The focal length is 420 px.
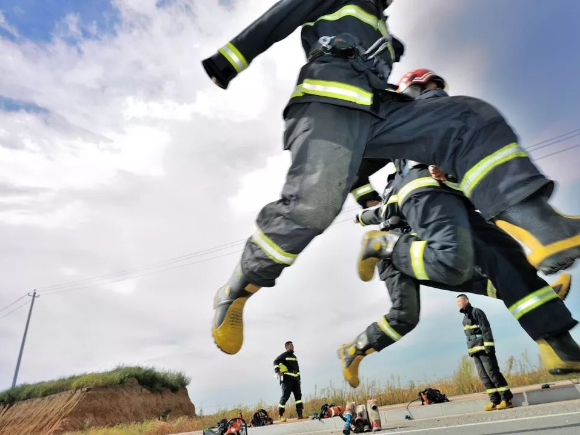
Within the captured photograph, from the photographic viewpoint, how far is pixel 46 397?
16.6 meters

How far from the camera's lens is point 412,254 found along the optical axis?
116 inches

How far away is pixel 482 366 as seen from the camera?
5.79 m

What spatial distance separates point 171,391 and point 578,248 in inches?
772

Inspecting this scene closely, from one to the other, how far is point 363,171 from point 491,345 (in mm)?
4449

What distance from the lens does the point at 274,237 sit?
1.81m

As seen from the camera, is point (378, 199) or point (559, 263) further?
point (378, 199)

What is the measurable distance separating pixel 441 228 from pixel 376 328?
1193 millimetres

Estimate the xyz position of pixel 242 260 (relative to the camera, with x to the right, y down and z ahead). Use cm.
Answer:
(-22, 20, 195)

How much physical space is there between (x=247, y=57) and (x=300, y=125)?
43cm

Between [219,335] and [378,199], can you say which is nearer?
[219,335]

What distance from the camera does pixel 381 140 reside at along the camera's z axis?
1903 millimetres

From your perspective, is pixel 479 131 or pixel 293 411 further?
pixel 293 411

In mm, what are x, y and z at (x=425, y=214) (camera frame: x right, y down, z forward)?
(1037, -21, 3188)

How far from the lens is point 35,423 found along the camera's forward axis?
592 inches

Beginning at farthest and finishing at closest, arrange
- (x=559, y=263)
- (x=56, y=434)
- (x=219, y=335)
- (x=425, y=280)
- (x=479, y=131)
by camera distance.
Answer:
(x=56, y=434), (x=425, y=280), (x=219, y=335), (x=479, y=131), (x=559, y=263)

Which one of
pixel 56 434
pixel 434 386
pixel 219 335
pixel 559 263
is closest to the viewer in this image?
pixel 559 263

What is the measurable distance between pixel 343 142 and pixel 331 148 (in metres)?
0.06

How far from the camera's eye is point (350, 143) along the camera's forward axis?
5.96ft

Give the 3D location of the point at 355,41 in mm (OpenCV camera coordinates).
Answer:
(329, -883, 2096)

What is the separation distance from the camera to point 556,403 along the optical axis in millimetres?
5178

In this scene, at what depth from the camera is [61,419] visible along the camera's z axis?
14.3 m

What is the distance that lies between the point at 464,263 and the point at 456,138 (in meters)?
1.18
